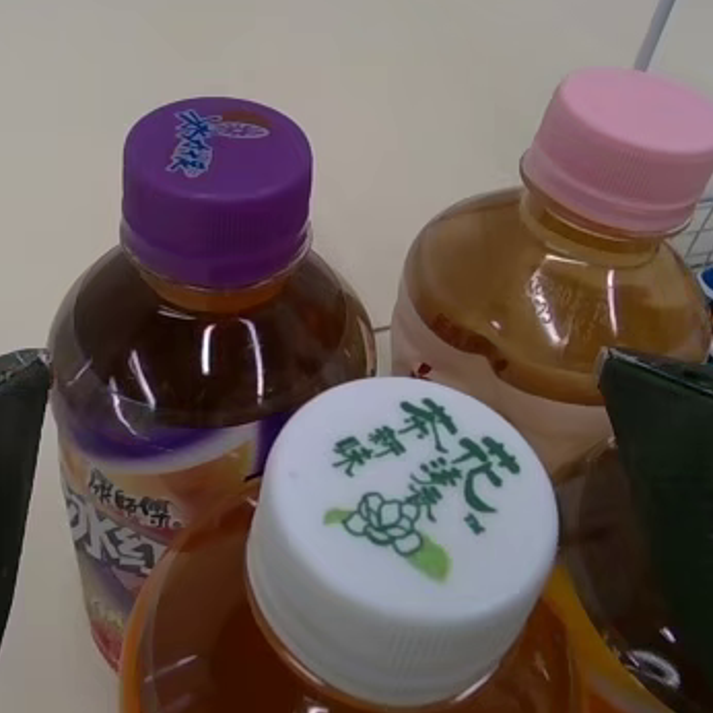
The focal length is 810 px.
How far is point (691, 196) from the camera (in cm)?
13.3
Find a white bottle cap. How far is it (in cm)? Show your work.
Pixel: (404, 532)
Edges: (326, 681), (468, 397)
Size in pixels = √((468 - 326)² + (681 - 397)²) = 318 px
Actual size ≈ 3.1 cm
Distance from the camera = focal length · actual size / size in pixels = 810 · 3.1 / 318 = 7.9 cm
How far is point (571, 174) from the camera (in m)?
0.136
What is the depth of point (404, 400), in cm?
8.4
